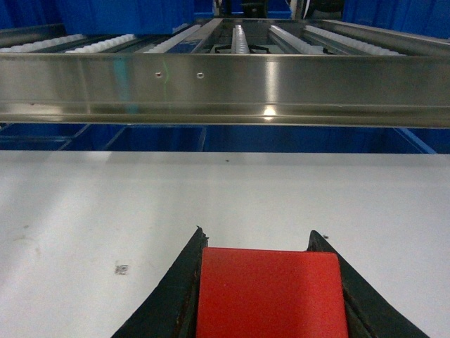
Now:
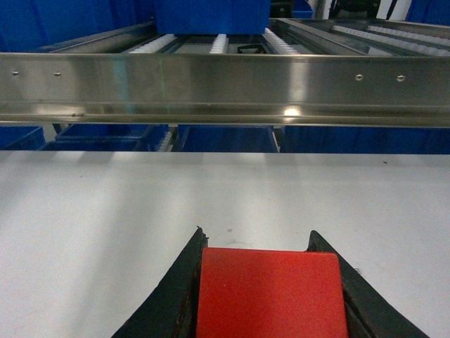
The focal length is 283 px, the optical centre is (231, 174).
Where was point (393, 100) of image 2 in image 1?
[201, 98]
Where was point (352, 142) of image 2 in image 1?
[255, 141]
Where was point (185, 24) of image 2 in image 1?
[92, 25]
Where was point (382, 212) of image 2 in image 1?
[191, 210]
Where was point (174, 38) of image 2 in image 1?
[83, 37]
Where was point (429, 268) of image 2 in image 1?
hidden
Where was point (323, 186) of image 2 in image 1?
[148, 184]
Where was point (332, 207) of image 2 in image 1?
[144, 205]
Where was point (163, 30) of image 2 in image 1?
[71, 29]
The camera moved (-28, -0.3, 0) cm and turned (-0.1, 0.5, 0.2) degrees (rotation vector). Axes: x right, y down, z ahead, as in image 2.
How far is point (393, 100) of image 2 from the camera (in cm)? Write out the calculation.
Same point in image 1: (201, 98)
Lens distortion: small
With the camera's turn undone = (201, 98) rotated by (0.1, -0.5, -0.2) degrees = (198, 98)
Parallax in x = 198 - 393 = -195 px
Pixels from centre = 198 - 231 = -33 px
Depth = (focal length * move right - pixels from centre * move ahead) / parallax = (283 * (-28) - (-33) * 0) / (-195) = (-7924 - 0) / (-195) = -7924 / (-195) = 40.6 cm
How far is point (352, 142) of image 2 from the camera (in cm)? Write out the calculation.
Same point in image 1: (255, 141)
Lens distortion: small
With the camera's turn undone = (255, 141) rotated by (0.1, -0.5, -0.2) degrees = (252, 140)
Parallax in x = 252 - 352 = -100 px
Pixels from centre = 252 - 231 = 21 px
Depth = (focal length * move right - pixels from centre * move ahead) / parallax = (283 * (-28) - 21 * 0) / (-100) = (-7924 - 0) / (-100) = -7924 / (-100) = 79.2 cm
